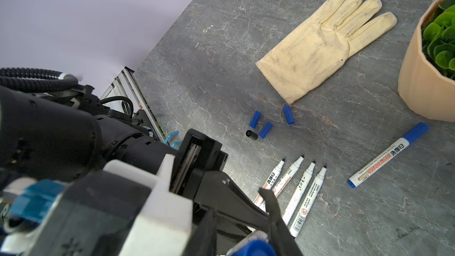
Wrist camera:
The tan pot at (x=439, y=85) lies ahead of the gripper tips, along the gripper axis, by twelve centimetres.
The end effector points straight at the tan pot at (x=439, y=85) after shifting twenty-one centimetres right and three centimetres up.
Along the tool axis, the cream glove at (x=323, y=49) sits beyond the tool tip by thirty-one centimetres.
From the hand camera's perspective, the cream glove at (x=323, y=49) is offset from the gripper centerline by three centimetres up.
To line up with the cream glove at (x=323, y=49), the gripper must shift right.
